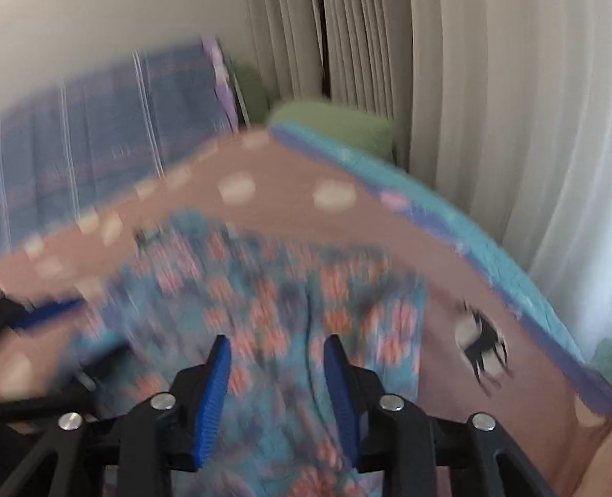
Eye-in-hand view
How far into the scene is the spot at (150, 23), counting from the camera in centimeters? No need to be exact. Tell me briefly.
From the lens, the spot at (150, 23) is about 92 centimeters away.
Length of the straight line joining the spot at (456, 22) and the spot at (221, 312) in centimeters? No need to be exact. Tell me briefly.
The real-world distance between the spot at (456, 22) and the spot at (221, 312) is approximately 72 centimeters.
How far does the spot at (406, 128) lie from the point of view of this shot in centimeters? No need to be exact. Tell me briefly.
Seen from the camera, the spot at (406, 128) lies at a depth of 76 centimeters.
